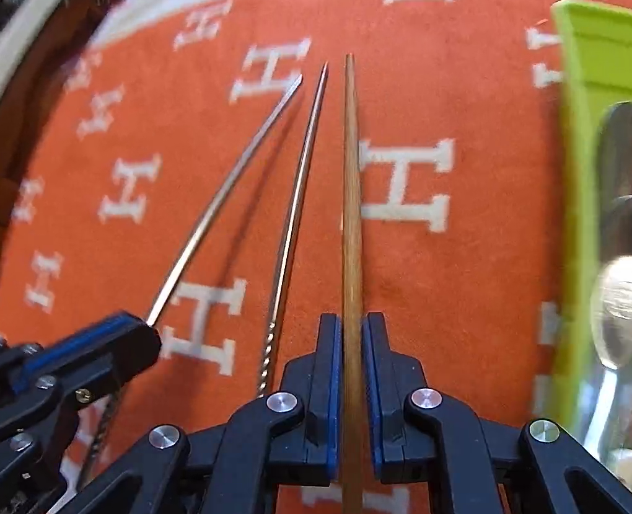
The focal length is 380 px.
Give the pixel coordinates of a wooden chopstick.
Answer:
(352, 181)

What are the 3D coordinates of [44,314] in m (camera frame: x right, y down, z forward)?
(-0.212, 0.048, 0.238)

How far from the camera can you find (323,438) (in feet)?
0.239

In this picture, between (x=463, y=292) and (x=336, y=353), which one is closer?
(x=336, y=353)

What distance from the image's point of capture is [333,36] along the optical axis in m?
0.202

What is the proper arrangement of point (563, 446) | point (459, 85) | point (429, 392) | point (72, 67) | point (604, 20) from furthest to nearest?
point (72, 67) → point (459, 85) → point (604, 20) → point (429, 392) → point (563, 446)

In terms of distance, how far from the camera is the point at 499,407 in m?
0.125

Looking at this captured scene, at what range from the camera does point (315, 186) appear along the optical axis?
17.8 cm

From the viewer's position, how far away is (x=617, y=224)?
0.098 metres

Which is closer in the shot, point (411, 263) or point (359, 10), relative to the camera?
point (411, 263)

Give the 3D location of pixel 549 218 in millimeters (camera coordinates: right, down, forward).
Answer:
(96, -15, 135)

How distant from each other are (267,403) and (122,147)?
0.790ft

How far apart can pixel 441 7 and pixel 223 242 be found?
0.185 meters

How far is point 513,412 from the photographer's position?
122 mm

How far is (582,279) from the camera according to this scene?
8.6cm

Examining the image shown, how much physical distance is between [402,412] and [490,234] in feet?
0.310

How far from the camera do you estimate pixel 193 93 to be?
233 millimetres

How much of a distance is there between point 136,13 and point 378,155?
356mm
